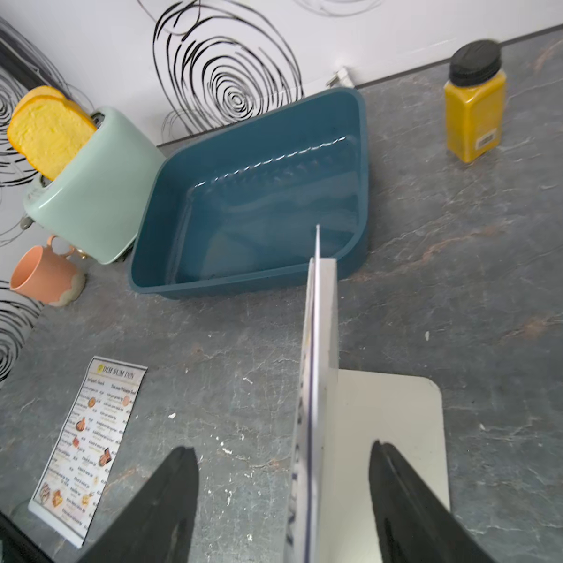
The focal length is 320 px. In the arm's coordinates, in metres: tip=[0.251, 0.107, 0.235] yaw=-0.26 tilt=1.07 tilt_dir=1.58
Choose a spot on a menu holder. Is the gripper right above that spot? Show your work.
Menu holder: pixel (387, 414)
Going straight down, the gripper lands at: (292, 461)
Error right in the image ~ -0.002 m
Error up in the image ~ 0.048 m
Image right, in the arm's axes = (cos(yaw), sin(yaw)) = (cos(-0.26), sin(-0.26)) = (0.966, -0.257)
Image up, in the arm's axes = (-sin(yaw), cos(yaw)) = (0.257, 0.966)
Move = error right * image right + error up * image up = -0.002 * (0.966, -0.257) + 0.048 * (0.257, 0.966) = (0.010, 0.047) m
New position = tip + move = (0.251, 0.107) + (0.010, 0.047) = (0.261, 0.154) m
Distance to move = sqrt(0.010**2 + 0.047**2) = 0.048 m
Lined up (within 0.02 m)? 0.048 >= 0.02, so no
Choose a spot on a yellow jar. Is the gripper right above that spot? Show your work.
Yellow jar: pixel (475, 121)
Going straight down, the gripper lands at: (292, 461)
Error right in the image ~ 0.135 m
Error up in the image ~ 0.294 m
Image right, in the arm's axes = (cos(yaw), sin(yaw)) = (cos(-0.26), sin(-0.26)) = (0.966, -0.257)
Image up, in the arm's axes = (-sin(yaw), cos(yaw)) = (0.257, 0.966)
Move = error right * image right + error up * image up = 0.135 * (0.966, -0.257) + 0.294 * (0.257, 0.966) = (0.206, 0.249) m
New position = tip + move = (0.251, 0.107) + (0.206, 0.249) = (0.457, 0.356) m
Distance to move = sqrt(0.206**2 + 0.249**2) = 0.323 m
Lined up (within 0.02 m)? 0.323 >= 0.02, so no
